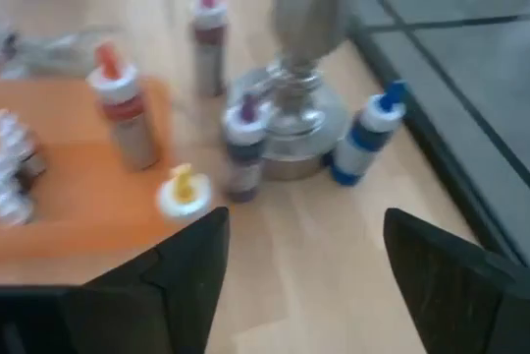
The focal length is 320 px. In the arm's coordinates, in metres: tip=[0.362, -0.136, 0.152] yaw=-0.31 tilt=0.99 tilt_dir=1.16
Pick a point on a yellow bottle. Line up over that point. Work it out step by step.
Yellow bottle: at (180, 192)
Where the gripper would land: (255, 326)
Gap right in the image ≈ -0.055 m
Gap up in the image ≈ 0.047 m
Image right, in the arm's axes = (cos(yaw), sin(yaw)) = (cos(-0.31), sin(-0.31)) = (0.952, -0.305)
Image up, in the arm's axes = (-sin(yaw), cos(yaw)) = (0.305, 0.952)
Move = gap right * image right + gap up * image up = -0.055 * (0.952, -0.305) + 0.047 * (0.305, 0.952) = (-0.038, 0.062) m
Goal = tip + move = (0.362, -0.136) + (-0.038, 0.062) = (0.324, -0.074) m
Distance to move = sqrt((-0.038)^2 + 0.062^2) = 0.073 m
Already lined up (within 0.02 m)? 0.073 >= 0.02, so no
